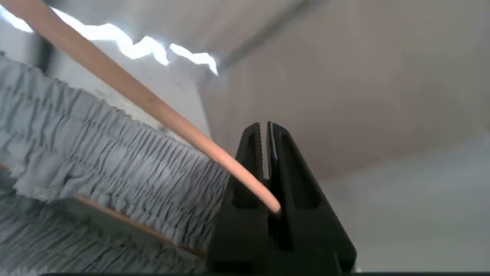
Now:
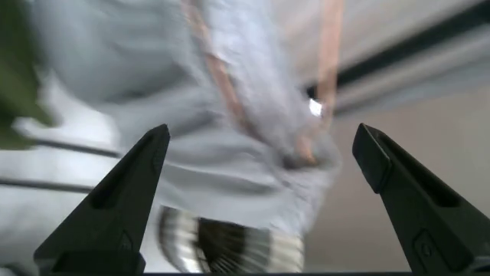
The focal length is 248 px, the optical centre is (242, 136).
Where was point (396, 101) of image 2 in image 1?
[269, 37]
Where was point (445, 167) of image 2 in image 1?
[313, 81]
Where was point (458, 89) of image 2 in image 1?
[309, 13]
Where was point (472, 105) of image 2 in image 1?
[320, 24]
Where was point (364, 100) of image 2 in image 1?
[245, 44]
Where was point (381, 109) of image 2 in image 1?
[260, 48]
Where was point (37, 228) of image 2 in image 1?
out of view
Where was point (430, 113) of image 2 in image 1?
[295, 39]
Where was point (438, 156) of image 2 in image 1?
[307, 73]
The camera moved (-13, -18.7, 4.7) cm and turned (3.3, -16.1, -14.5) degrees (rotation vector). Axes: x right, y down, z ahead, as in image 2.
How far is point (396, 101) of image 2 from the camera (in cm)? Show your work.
Same point in image 1: (269, 37)
Lens distortion: small
With the camera's turn undone = (269, 37) rotated by (-3.3, 16.1, 14.5) degrees = (366, 65)
Disparity in y = 65 - 101 = -36 px
Pixels from centre = 65 - 136 = -71 px
Depth = (focal length * move down - pixels from centre * move ahead) / disparity = (248 * (-18.7) - (-71) * 4.7) / (-36) = (-4637.6 - (-333.7)) / (-36) = -4303.9 / (-36) = 119.6 cm
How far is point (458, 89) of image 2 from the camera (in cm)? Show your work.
Same point in image 1: (309, 13)
Lens distortion: small
With the camera's turn undone = (309, 13) rotated by (-3.3, 16.1, 14.5) degrees = (421, 46)
Disparity in y = 46 - 89 = -43 px
Pixels from centre = 46 - 136 = -90 px
Depth = (focal length * move down - pixels from centre * move ahead) / disparity = (248 * (-18.7) - (-90) * 4.7) / (-43) = (-4637.6 - (-423)) / (-43) = -4214.6 / (-43) = 98.0 cm
